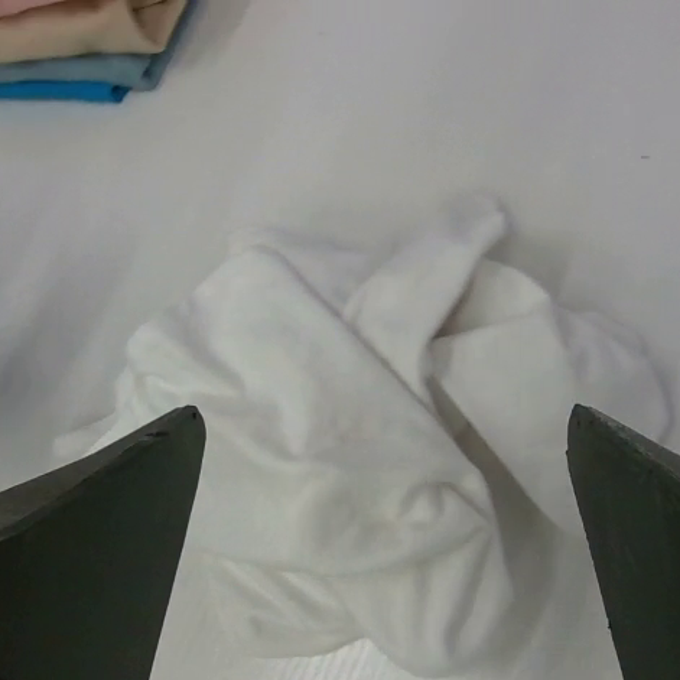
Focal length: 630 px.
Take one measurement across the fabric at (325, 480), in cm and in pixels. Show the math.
Real size ≈ 21.6 cm
Edges: (212, 594), (528, 278)
Size in pixels = √((528 - 212)² + (594 - 278)²) = 447 px
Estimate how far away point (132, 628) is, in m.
0.11
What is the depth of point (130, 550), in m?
0.11
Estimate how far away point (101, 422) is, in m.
0.38
